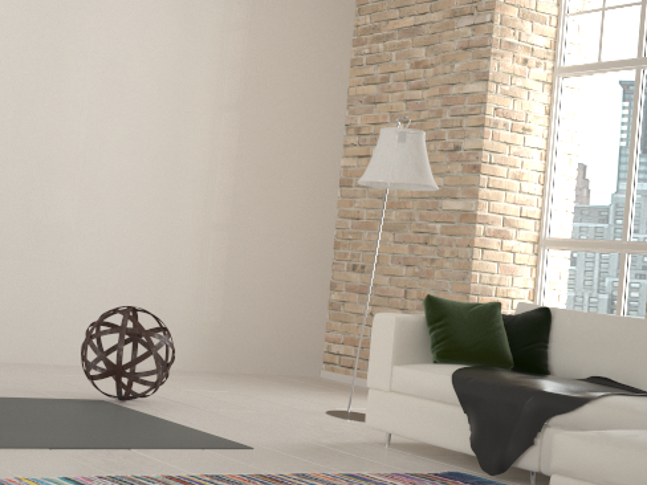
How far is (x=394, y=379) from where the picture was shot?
6081 millimetres

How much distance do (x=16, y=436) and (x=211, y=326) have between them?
423cm

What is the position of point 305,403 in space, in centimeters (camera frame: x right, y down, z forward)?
(-12, 104, 773)

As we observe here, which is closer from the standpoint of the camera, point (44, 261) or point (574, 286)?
point (44, 261)

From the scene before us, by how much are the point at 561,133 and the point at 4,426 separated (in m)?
5.25

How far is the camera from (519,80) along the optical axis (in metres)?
8.91

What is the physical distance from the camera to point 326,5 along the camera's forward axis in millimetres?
9770

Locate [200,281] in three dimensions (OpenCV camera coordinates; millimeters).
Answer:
(-945, 302, 9102)

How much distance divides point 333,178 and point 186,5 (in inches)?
76.4

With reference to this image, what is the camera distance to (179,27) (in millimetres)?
8894

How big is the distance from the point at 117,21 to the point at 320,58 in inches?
74.6

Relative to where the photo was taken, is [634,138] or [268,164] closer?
[634,138]

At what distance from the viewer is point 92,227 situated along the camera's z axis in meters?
8.50

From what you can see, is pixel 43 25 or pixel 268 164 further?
pixel 268 164

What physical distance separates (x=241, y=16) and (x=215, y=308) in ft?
7.53

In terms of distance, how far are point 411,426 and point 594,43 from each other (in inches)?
160

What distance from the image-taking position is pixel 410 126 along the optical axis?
932cm

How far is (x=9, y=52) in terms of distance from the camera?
8.03 meters

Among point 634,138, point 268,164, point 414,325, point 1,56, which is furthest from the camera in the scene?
point 268,164

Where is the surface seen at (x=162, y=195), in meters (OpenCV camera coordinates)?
(-1.21, -0.35, 8.86)

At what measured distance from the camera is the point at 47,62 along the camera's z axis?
8.22 meters

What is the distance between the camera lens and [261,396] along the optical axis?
782 centimetres

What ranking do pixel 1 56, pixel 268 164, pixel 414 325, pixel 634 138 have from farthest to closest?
pixel 268 164
pixel 634 138
pixel 1 56
pixel 414 325
